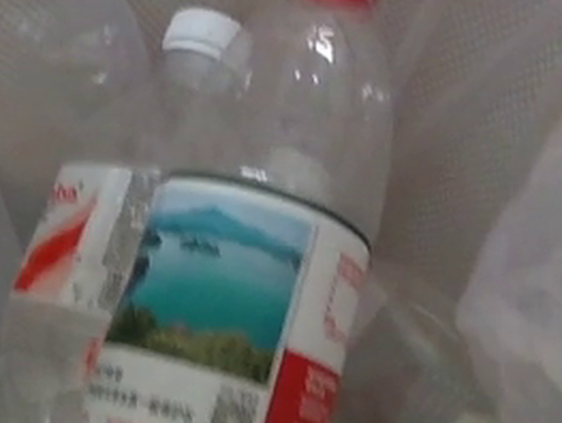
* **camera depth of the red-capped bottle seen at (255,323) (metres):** 0.203
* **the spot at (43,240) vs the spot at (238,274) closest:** spot at (238,274)
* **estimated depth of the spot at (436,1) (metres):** 0.260
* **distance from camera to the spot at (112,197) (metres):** 0.261
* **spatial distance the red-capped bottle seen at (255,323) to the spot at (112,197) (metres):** 0.080
